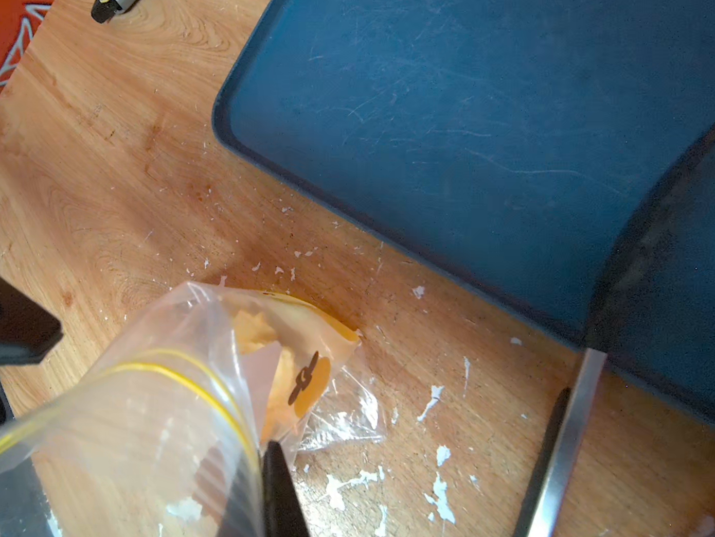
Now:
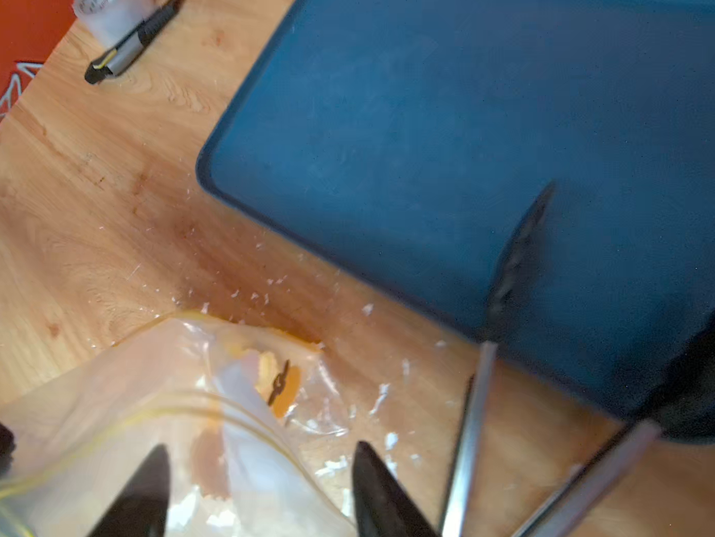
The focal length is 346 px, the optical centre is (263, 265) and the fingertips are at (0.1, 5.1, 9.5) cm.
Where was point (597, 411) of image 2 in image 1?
out of view
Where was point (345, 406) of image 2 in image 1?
[386, 408]
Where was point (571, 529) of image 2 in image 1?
out of view
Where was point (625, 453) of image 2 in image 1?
out of view
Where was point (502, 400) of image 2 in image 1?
[604, 422]
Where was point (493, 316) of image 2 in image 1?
[604, 315]
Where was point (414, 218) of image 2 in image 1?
[490, 175]
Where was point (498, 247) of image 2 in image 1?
[618, 216]
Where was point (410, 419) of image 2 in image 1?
[469, 432]
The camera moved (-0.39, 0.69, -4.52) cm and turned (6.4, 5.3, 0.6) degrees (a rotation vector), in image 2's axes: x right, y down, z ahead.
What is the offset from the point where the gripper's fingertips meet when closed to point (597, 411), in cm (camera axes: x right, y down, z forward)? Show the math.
Same point in image 1: out of view, so can't triangulate
Depth by eye ~ 18.9 cm
Right of the camera ~ 18.4 cm
Down from the camera ~ 7.5 cm
From the fingertips = (right, down, depth) - fingertips = (18.4, 7.5, 18.9) - (0.1, 5.1, 9.5) = (18.3, 2.4, 9.4) cm
Would closing now pinch that exact spot? no
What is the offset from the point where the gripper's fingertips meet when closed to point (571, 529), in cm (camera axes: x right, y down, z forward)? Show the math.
Same point in image 1: out of view, so can't triangulate
Depth by eye ~ 16.9 cm
Right of the camera ~ 15.1 cm
Down from the camera ~ 12.0 cm
From the fingertips = (right, down, depth) - fingertips = (15.1, 12.0, 16.9) - (0.1, 5.1, 9.5) = (15.0, 6.9, 7.4) cm
Would closing now pinch that exact spot? no
